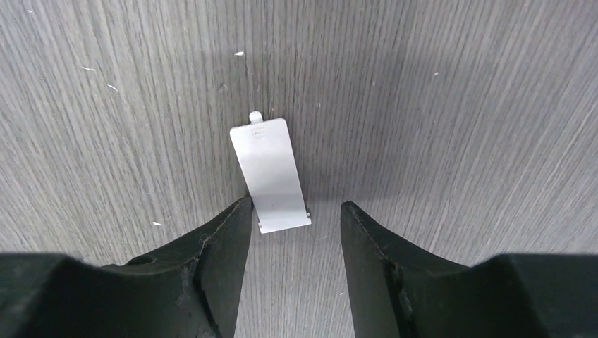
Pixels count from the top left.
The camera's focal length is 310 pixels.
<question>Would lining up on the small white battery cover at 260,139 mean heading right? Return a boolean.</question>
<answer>False</answer>
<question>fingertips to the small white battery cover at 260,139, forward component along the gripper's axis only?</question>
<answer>11 mm more.</answer>
